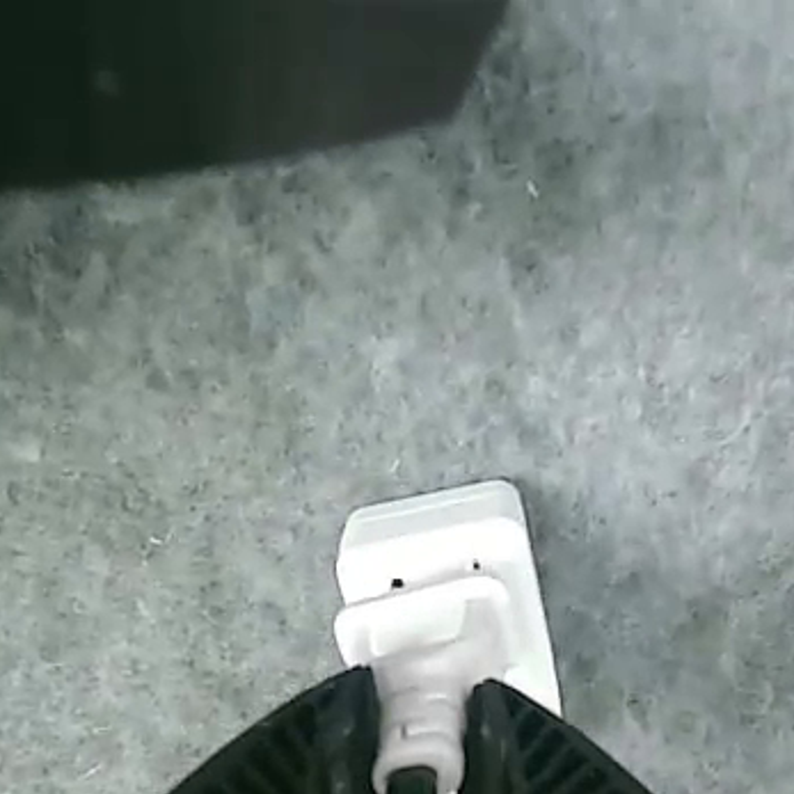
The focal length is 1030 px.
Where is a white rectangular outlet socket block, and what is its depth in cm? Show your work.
Pixel: (406, 552)
Endpoints: (338, 632), (538, 594)
Span in the image = sqrt((538 - 338)**2 + (632 - 594)**2) = 204 px
Actual span ~ 3.1 cm
Distance from the camera = focal length * actual span / span in the image = 1030 * 3.1 / 204 = 15.7 cm
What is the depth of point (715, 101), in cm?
14.9
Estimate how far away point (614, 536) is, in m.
0.18
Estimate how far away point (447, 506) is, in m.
0.16
